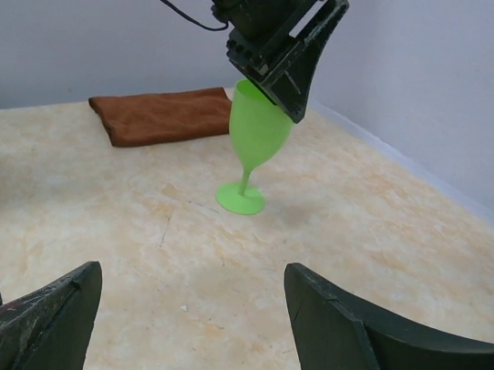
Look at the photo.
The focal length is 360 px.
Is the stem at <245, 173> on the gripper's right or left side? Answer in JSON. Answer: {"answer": "right"}
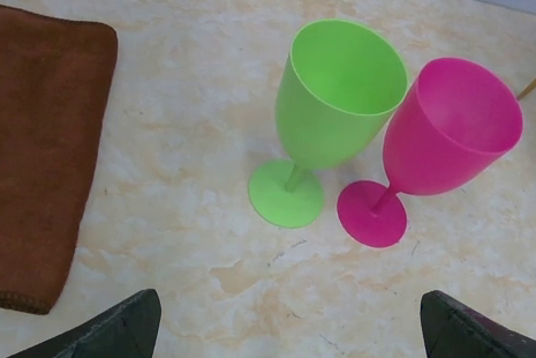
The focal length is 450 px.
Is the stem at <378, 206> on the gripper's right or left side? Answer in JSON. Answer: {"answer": "right"}
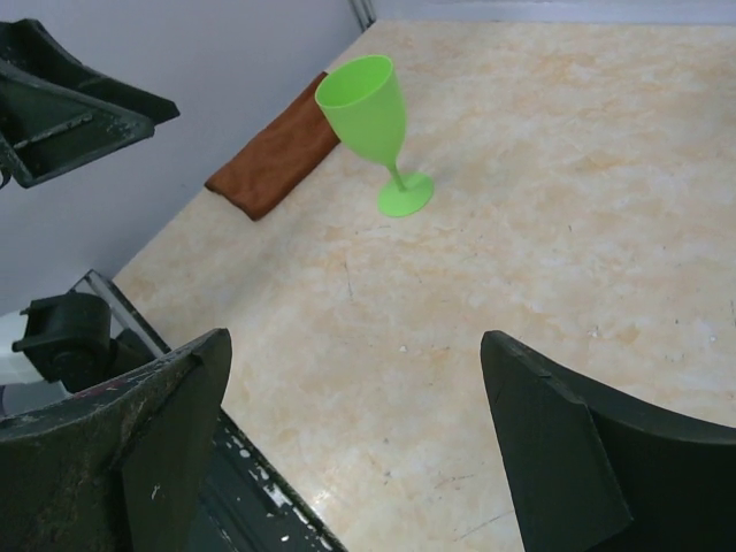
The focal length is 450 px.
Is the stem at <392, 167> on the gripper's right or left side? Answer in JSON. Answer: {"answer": "right"}
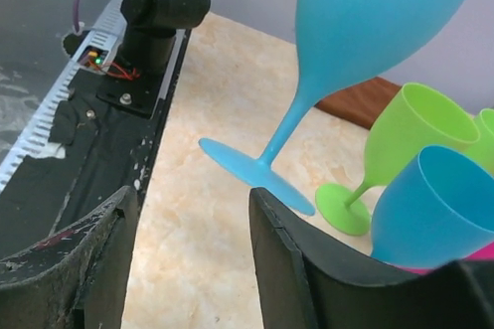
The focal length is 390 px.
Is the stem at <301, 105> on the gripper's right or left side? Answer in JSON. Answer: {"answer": "right"}
